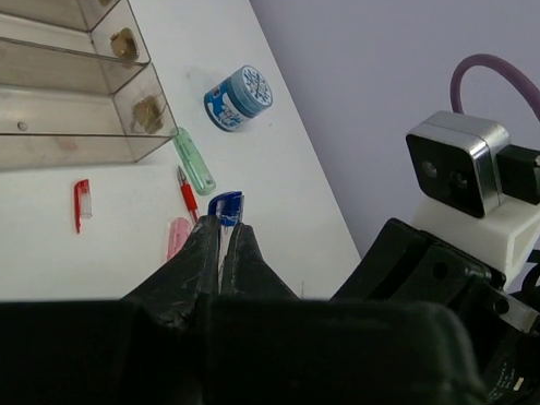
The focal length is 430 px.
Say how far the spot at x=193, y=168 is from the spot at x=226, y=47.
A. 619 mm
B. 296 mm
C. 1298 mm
B
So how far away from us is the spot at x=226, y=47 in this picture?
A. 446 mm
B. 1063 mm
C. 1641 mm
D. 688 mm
D
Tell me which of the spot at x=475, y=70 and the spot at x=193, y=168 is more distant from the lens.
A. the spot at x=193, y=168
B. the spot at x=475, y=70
B
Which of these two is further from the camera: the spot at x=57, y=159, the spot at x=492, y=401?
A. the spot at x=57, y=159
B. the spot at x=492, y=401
A
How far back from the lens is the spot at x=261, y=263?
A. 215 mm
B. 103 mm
B
